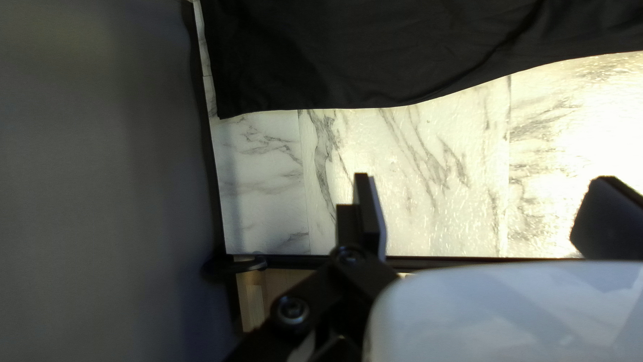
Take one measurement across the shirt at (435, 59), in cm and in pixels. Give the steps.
Real span ≈ 51.4 cm
Opposite edges: (210, 59), (569, 59)
Span in the image = 569 - 210 = 359 px
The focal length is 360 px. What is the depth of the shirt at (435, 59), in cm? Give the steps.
Distance from the camera = focal length * real span / span in the image = 360 * 51.4 / 359 = 51.5 cm
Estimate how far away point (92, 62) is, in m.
0.43
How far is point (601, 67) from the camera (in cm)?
46.6
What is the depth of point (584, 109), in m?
0.48
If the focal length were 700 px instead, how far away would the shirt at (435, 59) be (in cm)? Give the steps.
Distance from the camera = focal length * real span / span in the image = 700 * 51.4 / 359 = 100.2 cm
